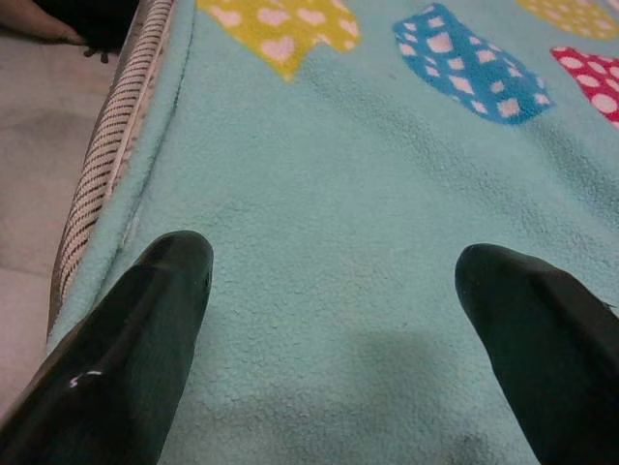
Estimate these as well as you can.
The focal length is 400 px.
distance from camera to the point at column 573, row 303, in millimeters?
67 mm, roughly.
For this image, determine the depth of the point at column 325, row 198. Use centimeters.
I'd estimate 17.2 cm.
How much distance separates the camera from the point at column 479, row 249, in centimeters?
It's about 9.8 cm away.
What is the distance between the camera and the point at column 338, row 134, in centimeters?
Its depth is about 20.0 cm.
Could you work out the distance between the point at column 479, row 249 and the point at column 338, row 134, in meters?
Best guess: 0.119 m.
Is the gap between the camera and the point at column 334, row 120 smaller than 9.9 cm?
no
